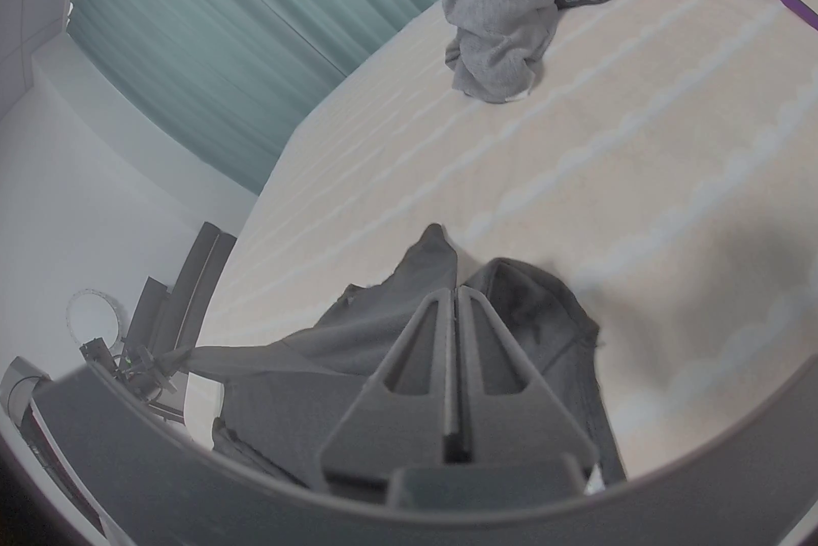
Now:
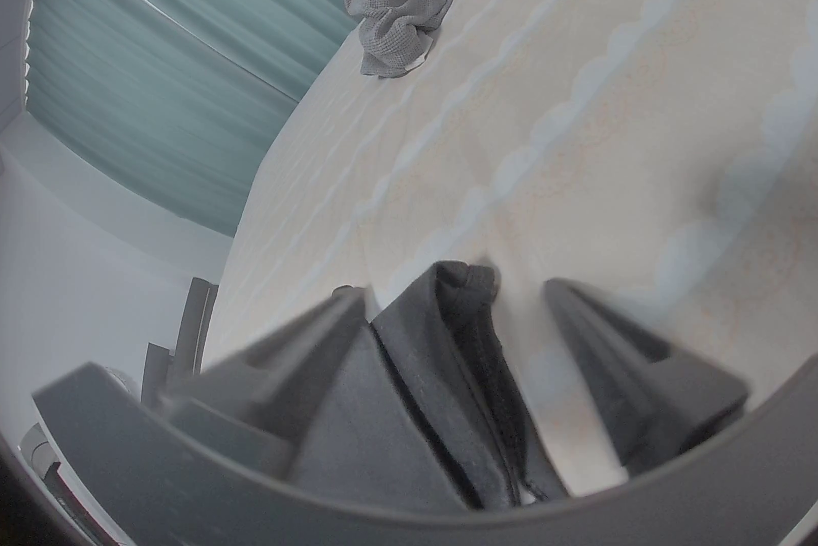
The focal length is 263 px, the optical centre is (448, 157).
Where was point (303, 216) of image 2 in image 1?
[367, 214]
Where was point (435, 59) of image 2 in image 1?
[543, 101]
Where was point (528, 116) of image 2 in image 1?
[649, 208]
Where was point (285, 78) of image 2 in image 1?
[335, 48]
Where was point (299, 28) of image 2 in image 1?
[359, 3]
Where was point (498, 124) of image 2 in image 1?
[620, 205]
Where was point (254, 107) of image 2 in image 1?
[299, 71]
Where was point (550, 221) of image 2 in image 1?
[658, 304]
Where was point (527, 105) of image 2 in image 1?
[648, 197]
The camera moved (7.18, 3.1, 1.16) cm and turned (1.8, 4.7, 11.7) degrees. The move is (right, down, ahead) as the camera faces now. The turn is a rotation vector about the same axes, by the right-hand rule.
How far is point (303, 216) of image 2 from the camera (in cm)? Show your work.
Match in image 1: (367, 214)
Lens distortion: too large to triangulate
Estimated depth ≈ 30.4 cm
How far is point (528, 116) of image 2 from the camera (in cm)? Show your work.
Match in image 1: (649, 208)
Lens distortion: too large to triangulate
Estimated depth ≈ 12.9 cm
